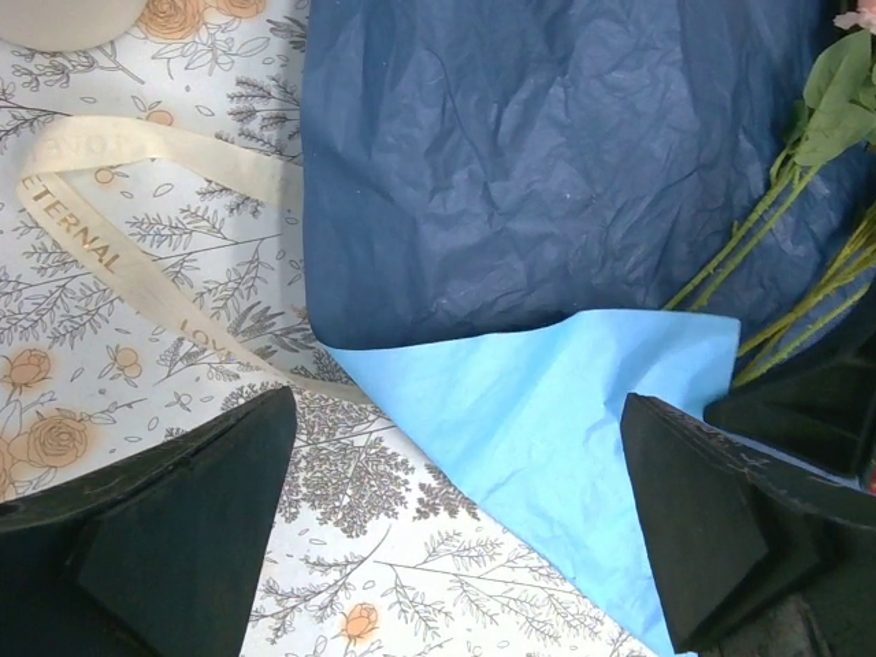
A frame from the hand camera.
**From the gripper, is the cream ribbon located at <86, 143> toward the right or left edge of the image?
A. left
B. right**
A

**which way from the cream cylinder located at <55, 26> are the jaws in the image, right or left?
A. left
B. right**
B

**Would the fingertips undershoot the cream cylinder located at <55, 26> if the gripper advanced 0.15 m?
A. Yes
B. No**
A

